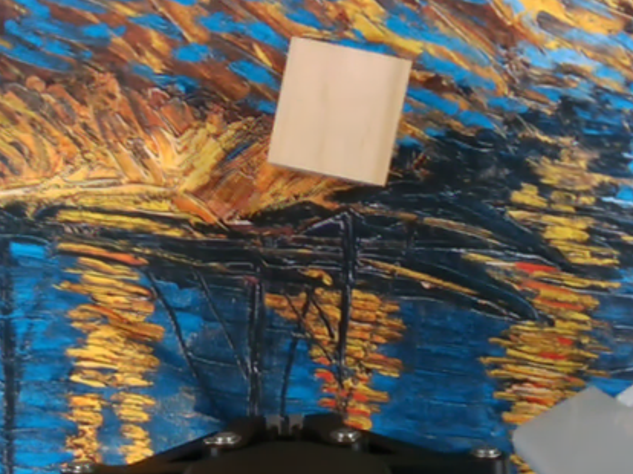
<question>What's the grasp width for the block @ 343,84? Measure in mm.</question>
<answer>Roughly 60 millimetres</answer>
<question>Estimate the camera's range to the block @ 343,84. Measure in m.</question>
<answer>Roughly 0.337 metres</answer>
